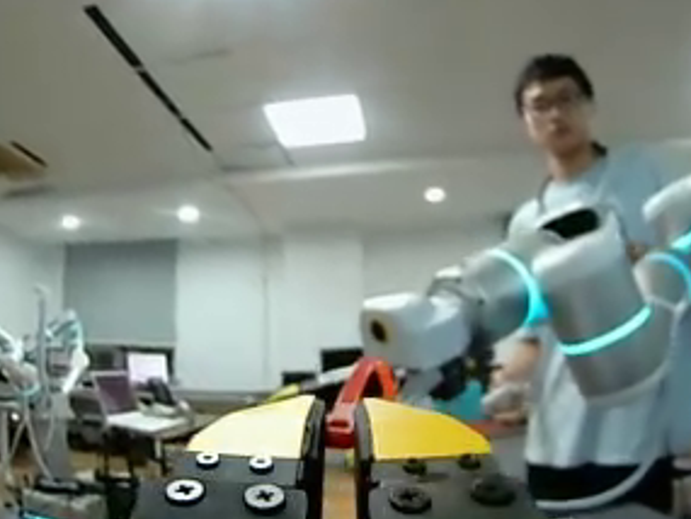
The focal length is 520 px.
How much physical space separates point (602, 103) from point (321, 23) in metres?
2.197

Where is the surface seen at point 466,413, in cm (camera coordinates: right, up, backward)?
(46.9, -61.5, -192.5)

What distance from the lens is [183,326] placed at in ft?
16.942

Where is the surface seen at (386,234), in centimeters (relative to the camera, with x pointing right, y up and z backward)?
(41.3, 25.2, -515.7)

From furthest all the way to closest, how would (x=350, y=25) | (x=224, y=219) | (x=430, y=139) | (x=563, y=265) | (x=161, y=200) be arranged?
(x=224, y=219)
(x=161, y=200)
(x=430, y=139)
(x=350, y=25)
(x=563, y=265)

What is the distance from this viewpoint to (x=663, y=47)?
2.530 m

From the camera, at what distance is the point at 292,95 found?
9.885 feet

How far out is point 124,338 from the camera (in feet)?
16.880

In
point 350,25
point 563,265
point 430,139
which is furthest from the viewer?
point 430,139

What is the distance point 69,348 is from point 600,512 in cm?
349.3

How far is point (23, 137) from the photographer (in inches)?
124.95

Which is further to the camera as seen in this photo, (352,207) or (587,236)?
(352,207)

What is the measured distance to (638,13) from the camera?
2.223 m

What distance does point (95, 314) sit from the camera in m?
5.216

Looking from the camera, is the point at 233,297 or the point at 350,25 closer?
the point at 350,25

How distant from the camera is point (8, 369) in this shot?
2265mm

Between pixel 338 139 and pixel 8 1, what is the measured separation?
233.5cm

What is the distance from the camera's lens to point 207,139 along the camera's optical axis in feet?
11.422

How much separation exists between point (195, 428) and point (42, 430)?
0.906 meters

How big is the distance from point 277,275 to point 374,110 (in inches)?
94.59

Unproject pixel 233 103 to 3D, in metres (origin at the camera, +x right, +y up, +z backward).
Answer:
(-0.700, 0.962, -3.044)

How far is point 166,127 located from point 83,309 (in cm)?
301.4

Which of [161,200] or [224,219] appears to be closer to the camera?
[161,200]
